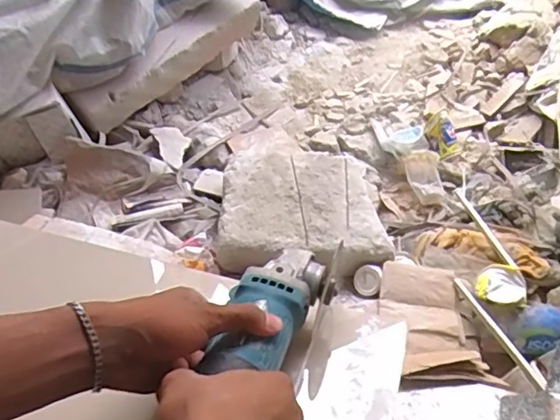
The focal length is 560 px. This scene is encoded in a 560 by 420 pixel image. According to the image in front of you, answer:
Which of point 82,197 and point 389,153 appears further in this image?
point 389,153

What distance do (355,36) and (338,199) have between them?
0.711 meters

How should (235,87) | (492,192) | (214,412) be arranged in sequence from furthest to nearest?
(235,87) → (492,192) → (214,412)

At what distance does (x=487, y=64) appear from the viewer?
1.251 metres

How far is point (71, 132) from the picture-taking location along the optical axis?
36.18 inches

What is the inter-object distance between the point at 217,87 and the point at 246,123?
12.3 centimetres

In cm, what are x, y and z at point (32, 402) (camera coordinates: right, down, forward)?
(-16.5, 12.8, 38.5)

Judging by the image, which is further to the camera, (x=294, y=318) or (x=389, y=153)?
(x=389, y=153)

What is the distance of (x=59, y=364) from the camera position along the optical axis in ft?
1.275

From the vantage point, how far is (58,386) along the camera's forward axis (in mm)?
392

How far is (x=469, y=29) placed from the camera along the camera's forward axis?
140.4 cm

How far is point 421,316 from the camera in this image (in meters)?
0.733

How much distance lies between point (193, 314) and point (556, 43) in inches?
39.02

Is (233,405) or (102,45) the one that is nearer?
(233,405)

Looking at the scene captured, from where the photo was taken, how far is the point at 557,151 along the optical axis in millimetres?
961

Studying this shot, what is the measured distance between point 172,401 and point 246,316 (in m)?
0.099

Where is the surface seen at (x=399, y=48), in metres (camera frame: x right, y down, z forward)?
(0.292, -0.397, 1.353)

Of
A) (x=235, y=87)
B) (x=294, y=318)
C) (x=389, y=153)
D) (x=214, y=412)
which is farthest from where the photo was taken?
(x=235, y=87)

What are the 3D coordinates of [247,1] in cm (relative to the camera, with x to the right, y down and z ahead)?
(-6.3, -41.1, 110.4)

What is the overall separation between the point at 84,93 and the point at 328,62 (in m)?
0.591

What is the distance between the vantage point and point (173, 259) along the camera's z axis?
69.4 cm

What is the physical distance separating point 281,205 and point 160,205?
203 millimetres

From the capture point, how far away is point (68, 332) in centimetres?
39.7
